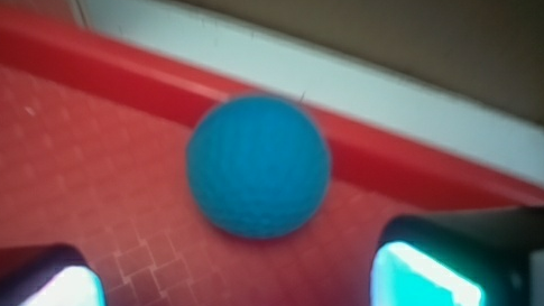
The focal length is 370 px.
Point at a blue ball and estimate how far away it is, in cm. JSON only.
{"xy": [257, 153], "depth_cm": 8.7}
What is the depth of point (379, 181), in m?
0.120
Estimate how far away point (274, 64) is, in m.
0.153
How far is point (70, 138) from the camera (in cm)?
11.7
